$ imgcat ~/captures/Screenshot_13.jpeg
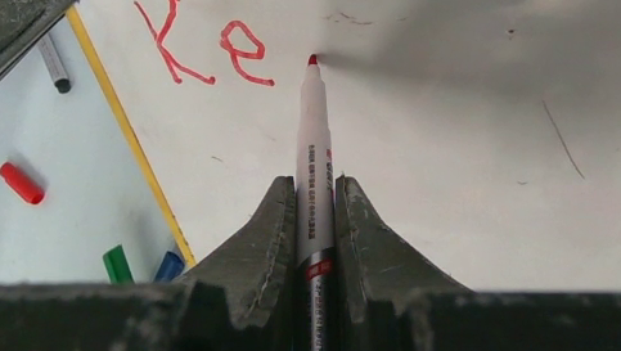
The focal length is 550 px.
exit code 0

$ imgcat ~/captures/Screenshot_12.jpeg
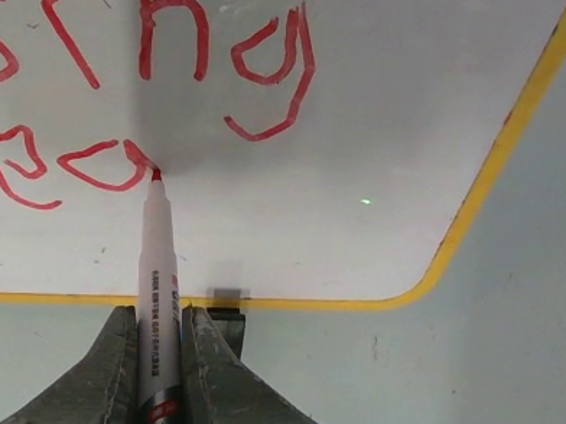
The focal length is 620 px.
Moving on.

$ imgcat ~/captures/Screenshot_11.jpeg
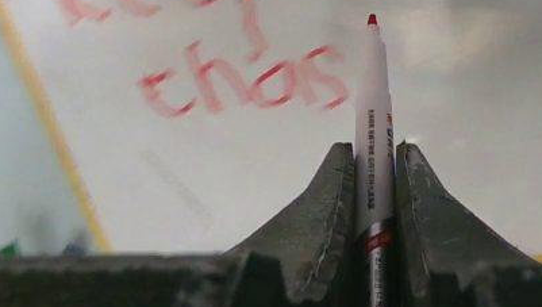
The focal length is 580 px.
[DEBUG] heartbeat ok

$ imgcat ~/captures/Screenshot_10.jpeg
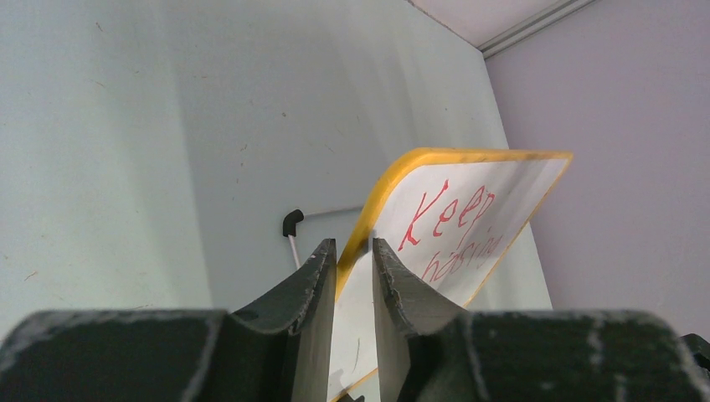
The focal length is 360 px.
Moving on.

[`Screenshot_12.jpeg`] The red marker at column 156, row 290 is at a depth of 139 mm.
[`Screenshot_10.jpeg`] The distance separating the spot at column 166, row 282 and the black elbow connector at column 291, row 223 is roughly 107 mm.
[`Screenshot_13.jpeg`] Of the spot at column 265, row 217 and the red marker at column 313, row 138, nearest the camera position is the spot at column 265, row 217.
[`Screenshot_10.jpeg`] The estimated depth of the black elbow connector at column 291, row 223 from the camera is 304 mm.
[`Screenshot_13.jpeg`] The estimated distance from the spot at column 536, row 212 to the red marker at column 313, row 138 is 94 mm.
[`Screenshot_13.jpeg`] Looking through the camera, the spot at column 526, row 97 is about 167 mm away.
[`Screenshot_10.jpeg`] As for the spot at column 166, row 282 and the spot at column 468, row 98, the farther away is the spot at column 468, row 98.
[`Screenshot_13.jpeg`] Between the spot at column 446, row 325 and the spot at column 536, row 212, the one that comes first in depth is the spot at column 446, row 325.
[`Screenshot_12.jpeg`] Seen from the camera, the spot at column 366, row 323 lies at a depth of 268 mm.
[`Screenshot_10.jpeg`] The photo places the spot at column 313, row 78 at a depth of 372 mm.
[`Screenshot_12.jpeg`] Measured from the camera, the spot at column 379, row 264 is 234 mm away.
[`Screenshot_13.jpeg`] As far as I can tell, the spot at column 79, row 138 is 412 mm from the camera.
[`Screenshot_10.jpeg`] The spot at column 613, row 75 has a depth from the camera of 673 mm.
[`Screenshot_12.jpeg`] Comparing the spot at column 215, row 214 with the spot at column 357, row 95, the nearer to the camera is the spot at column 357, row 95.
